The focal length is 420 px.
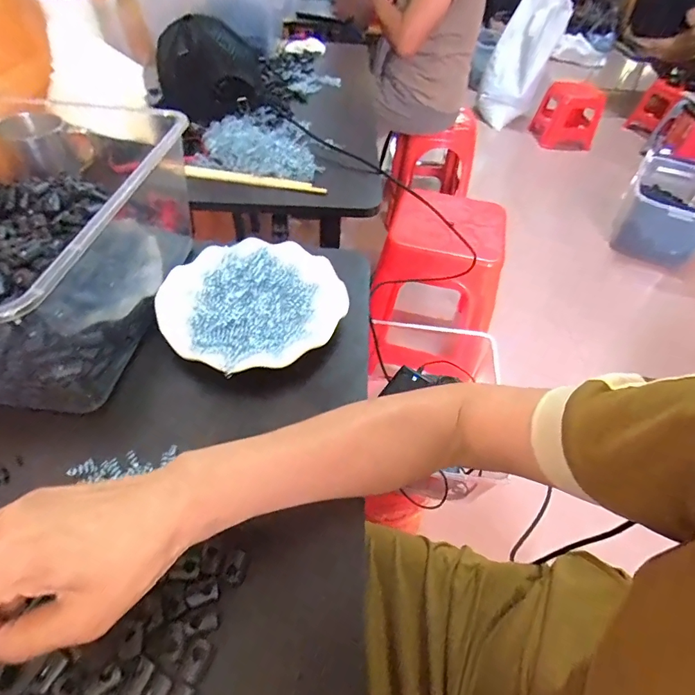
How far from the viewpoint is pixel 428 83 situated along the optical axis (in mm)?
1382

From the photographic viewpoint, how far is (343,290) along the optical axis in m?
0.443

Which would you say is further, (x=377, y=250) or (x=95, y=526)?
(x=377, y=250)

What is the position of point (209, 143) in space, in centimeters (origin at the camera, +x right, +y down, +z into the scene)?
(-21.9, -32.5, 66.2)

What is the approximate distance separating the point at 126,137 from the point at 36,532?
0.626m

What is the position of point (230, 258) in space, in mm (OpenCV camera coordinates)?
(-131, -99, 464)

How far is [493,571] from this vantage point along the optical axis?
471 millimetres

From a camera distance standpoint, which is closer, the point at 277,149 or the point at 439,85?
the point at 277,149

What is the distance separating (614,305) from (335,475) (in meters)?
1.699

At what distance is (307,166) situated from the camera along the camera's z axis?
0.637 m

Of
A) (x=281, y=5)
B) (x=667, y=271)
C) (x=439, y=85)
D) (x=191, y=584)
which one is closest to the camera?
(x=191, y=584)

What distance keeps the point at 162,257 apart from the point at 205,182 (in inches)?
8.32

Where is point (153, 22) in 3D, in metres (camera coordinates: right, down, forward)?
(-0.403, -0.674, 0.863)

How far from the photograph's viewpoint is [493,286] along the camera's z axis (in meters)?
1.047

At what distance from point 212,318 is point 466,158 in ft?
5.344

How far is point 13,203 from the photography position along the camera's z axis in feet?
1.440

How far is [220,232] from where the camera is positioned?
1.950 feet

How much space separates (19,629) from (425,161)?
225.0 cm

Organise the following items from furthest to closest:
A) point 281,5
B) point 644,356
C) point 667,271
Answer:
point 667,271
point 644,356
point 281,5

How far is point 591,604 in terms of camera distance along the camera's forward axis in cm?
36.5

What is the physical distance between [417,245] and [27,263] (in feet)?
2.824

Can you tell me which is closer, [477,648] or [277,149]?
[477,648]

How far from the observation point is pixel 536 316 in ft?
5.398
